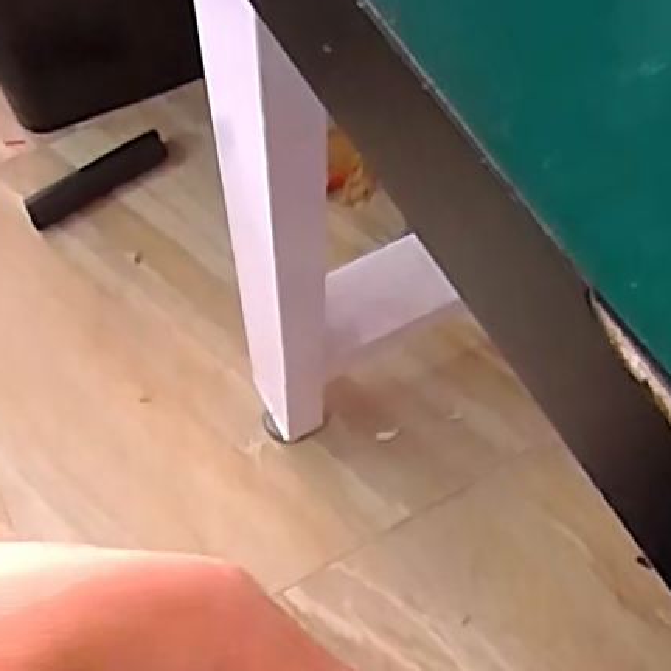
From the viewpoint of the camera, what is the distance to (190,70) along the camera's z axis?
109.9cm

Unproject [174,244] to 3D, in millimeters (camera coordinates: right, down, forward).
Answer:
(-181, -103, 1073)

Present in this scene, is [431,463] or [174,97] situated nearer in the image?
[431,463]

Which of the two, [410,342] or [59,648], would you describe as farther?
[410,342]

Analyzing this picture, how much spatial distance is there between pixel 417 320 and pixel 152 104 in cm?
49.8

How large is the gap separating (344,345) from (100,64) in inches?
18.42

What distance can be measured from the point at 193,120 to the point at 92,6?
0.689 feet

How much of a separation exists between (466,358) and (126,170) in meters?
0.447

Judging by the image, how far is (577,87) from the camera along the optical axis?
14.5 cm

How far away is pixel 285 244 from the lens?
660 millimetres

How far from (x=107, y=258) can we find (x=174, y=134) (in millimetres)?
173

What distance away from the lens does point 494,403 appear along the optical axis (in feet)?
3.352

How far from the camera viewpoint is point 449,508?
975 mm

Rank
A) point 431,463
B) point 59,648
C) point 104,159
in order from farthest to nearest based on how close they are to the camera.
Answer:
point 104,159 > point 431,463 > point 59,648

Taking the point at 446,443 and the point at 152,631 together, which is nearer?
the point at 152,631

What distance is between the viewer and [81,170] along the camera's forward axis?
108.9cm

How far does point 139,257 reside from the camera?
3.505 ft

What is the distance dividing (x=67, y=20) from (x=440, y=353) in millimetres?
517

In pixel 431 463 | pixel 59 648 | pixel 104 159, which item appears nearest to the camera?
pixel 59 648

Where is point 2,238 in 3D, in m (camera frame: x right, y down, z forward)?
(-0.379, -0.111, 1.074)

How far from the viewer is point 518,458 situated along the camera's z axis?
39.38 inches

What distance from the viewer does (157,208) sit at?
109.5 centimetres

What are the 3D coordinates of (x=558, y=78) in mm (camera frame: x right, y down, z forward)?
(33, -39, 146)
